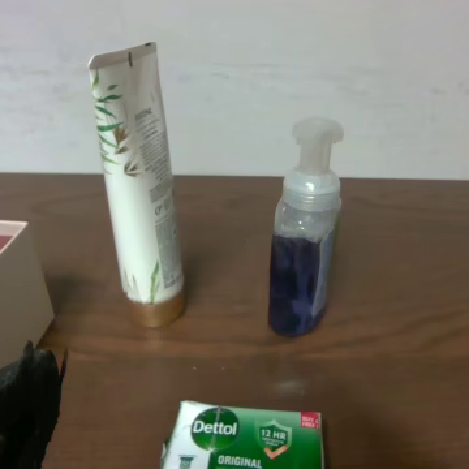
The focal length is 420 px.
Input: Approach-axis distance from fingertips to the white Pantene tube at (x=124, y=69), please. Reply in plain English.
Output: To be level with the white Pantene tube at (x=124, y=69), the gripper must still advance 19.2 cm.
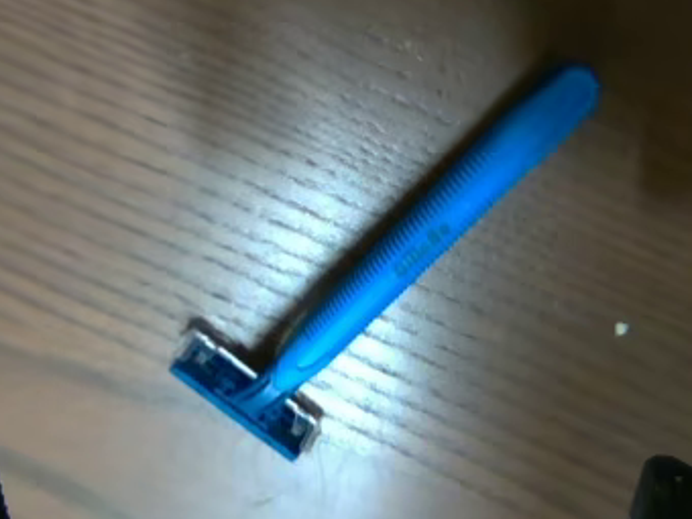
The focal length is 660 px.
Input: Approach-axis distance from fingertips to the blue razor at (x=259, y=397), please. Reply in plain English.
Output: To be level with the blue razor at (x=259, y=397), the gripper must still advance 5.6 cm.
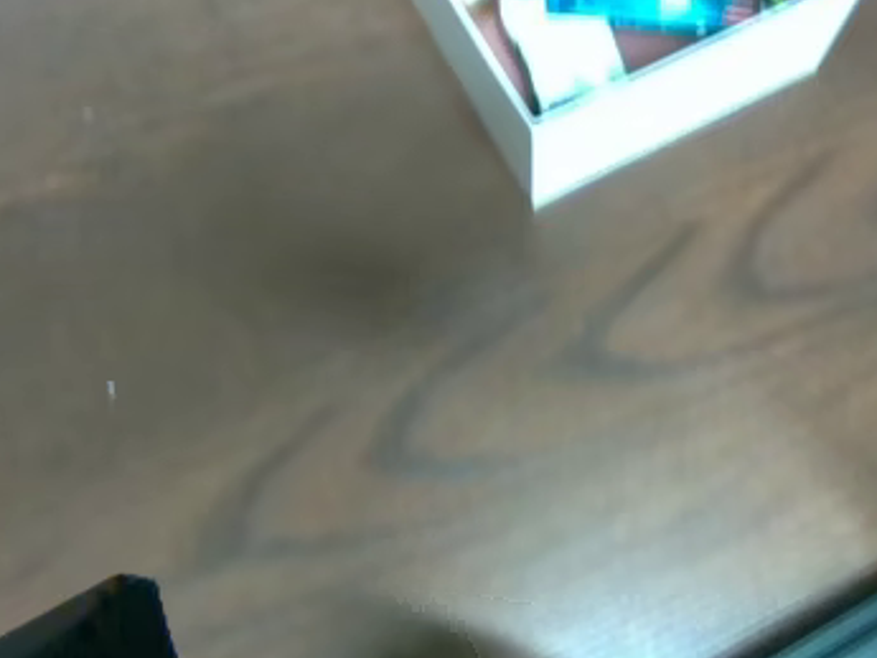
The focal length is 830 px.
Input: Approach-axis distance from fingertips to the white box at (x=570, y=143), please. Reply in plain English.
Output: To be level with the white box at (x=570, y=143), the gripper must still advance 32.3 cm.
